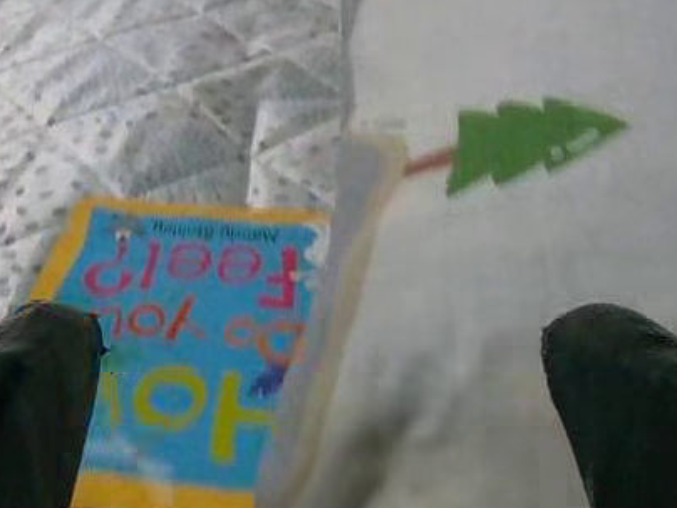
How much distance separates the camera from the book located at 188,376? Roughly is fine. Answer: About 0.30 metres
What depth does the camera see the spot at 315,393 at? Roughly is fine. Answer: About 0.20 metres
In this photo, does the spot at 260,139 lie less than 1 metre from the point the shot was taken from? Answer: Yep
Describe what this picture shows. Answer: A blue children's book with a yellow border and colorful title letters lies upside down, partly covered by a pale cloth with a green tree on it, with two dark gripper fingers at the edges of the view.
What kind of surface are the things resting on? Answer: A pale quilted fabric with small dots
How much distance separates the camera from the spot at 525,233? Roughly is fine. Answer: About 0.18 metres
